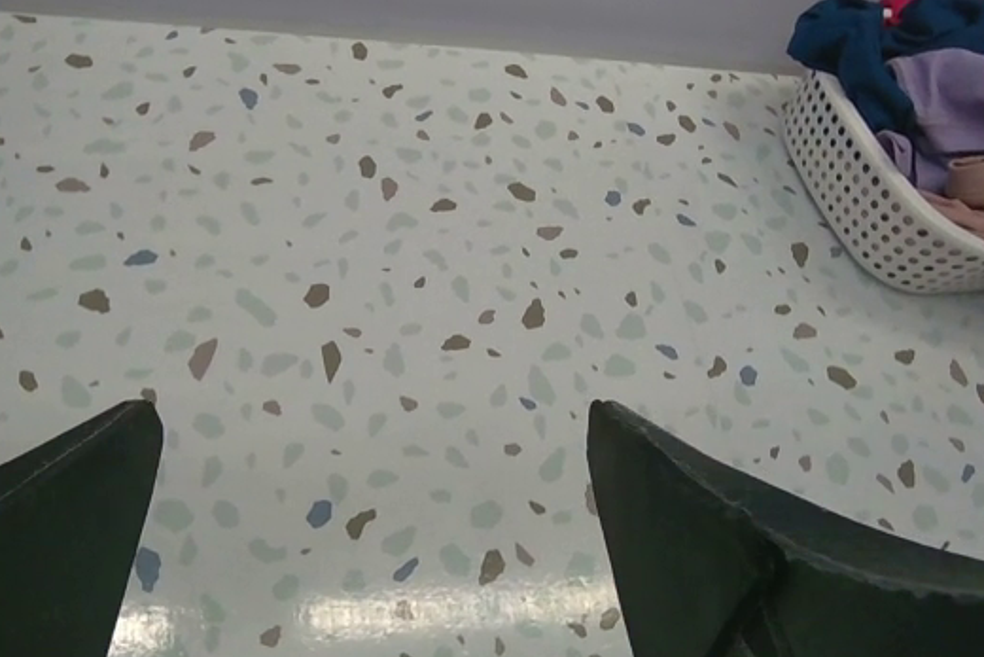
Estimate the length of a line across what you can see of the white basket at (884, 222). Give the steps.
Physical size ≈ 18.7 cm
Edges: (785, 108), (964, 290)
Size in the image = √((964 - 785)² + (290 - 108)²) = 255 px
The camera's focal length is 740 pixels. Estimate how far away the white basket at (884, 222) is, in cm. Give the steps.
Depth = focal length · physical size / size in the image = 740 · 18.7 / 255 = 54.3 cm
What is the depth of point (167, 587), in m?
0.359
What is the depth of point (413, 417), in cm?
42.8
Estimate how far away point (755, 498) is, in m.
0.093
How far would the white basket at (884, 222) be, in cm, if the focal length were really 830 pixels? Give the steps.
Depth = focal length · physical size / size in the image = 830 · 18.7 / 255 = 60.9 cm
